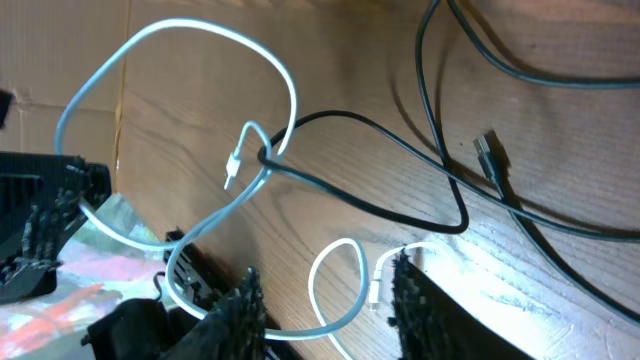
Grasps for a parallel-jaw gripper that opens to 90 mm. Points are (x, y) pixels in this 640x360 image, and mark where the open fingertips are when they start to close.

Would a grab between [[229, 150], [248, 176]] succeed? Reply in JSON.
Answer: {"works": true}

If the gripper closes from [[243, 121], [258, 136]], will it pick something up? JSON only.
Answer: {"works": false, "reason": "off_balance"}

